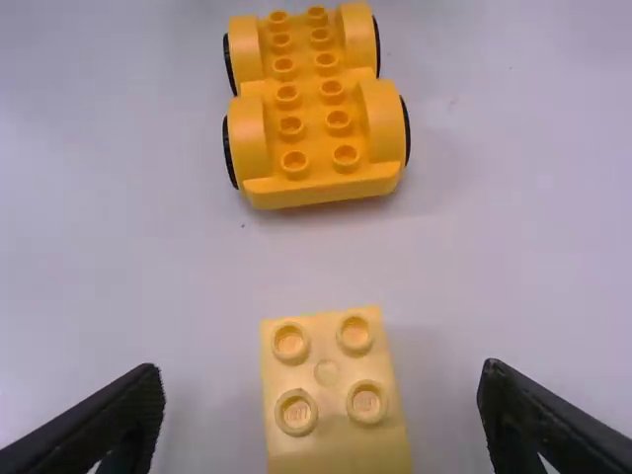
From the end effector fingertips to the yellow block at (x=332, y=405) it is 0.6 centimeters.
